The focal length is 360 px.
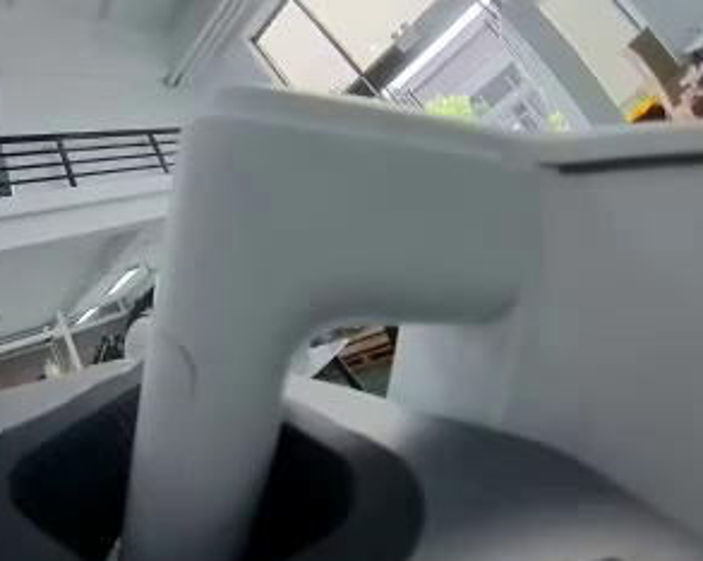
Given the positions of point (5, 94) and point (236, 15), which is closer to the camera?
point (5, 94)

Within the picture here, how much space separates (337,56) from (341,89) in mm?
414

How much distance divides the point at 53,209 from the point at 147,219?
2.954 ft

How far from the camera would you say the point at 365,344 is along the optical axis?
3.341m

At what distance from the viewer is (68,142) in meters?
2.656

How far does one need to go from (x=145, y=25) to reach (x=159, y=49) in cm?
45.7

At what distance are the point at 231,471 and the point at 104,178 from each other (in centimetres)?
386.9

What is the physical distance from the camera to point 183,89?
13.510 feet

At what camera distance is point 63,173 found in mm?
2601

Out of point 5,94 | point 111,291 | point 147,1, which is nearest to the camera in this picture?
point 5,94

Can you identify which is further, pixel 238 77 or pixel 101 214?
pixel 238 77

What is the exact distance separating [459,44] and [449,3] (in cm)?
43.2

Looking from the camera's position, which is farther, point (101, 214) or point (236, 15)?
point (236, 15)

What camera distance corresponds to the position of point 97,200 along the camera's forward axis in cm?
254.7

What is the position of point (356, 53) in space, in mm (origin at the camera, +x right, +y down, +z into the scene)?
(223, -2528, 3768)

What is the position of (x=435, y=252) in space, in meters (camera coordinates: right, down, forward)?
(0.019, -0.006, 0.089)

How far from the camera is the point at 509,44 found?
265.9 cm

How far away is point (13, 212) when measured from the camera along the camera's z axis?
6.277 ft

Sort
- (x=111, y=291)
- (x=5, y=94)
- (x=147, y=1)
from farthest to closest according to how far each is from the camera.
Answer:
(x=111, y=291) > (x=147, y=1) > (x=5, y=94)

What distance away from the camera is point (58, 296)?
3949mm

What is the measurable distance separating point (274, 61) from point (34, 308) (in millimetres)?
4904

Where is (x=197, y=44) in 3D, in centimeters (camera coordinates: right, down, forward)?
(-176.1, -296.5, 362.8)

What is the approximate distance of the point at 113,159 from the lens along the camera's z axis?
305.5cm
